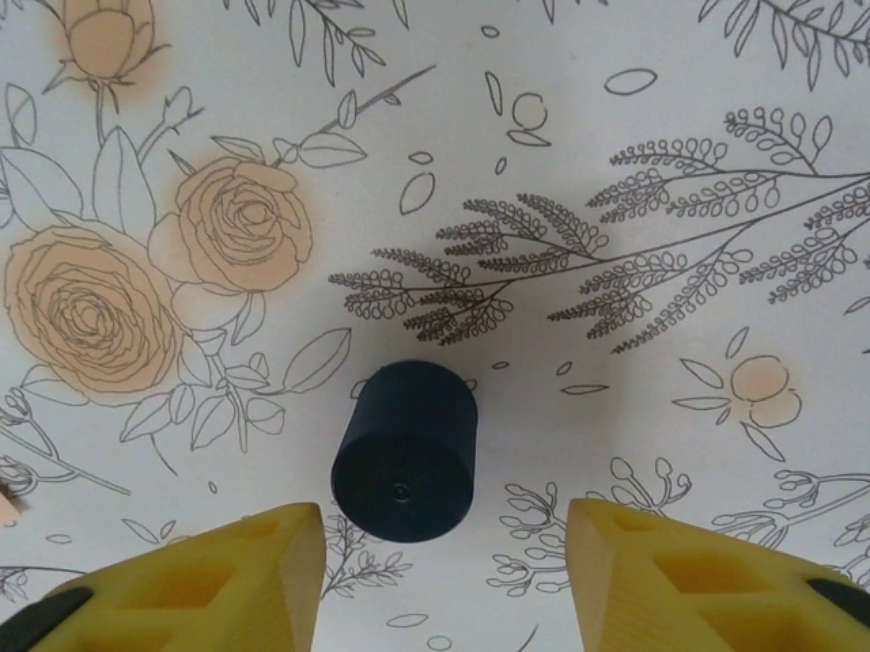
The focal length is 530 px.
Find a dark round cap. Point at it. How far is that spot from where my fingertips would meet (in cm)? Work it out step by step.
Where the fingertips would meet: pixel (445, 527), depth ~ 9.3 cm
Dark round cap: pixel (403, 469), depth ~ 8.9 cm
Ahead = object depth - fingertip depth = 8.9 - 9.3 = -0.4 cm
Right of the fingertips ~ -0.7 cm
Down from the fingertips ~ -1.1 cm
Distance = sqrt(ahead**2 + right**2 + down**2) = sqrt((-0.4)**2 + (-0.7)**2 + (-1.1)**2) = 1.4 cm
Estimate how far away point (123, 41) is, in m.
0.090
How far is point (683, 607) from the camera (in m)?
0.058
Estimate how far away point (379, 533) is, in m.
0.095
